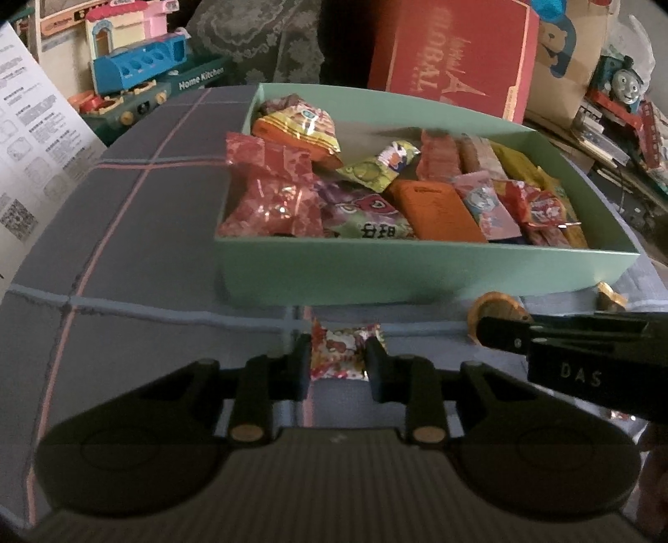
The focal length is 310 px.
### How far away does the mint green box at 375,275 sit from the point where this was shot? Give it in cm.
17.1 cm.

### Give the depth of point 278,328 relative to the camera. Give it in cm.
17.7 cm.

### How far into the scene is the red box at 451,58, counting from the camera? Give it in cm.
48.2 cm.

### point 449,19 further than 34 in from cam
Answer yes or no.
No.

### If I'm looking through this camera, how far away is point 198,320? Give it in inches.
6.7 in.

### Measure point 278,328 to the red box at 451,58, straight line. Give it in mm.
603 mm.

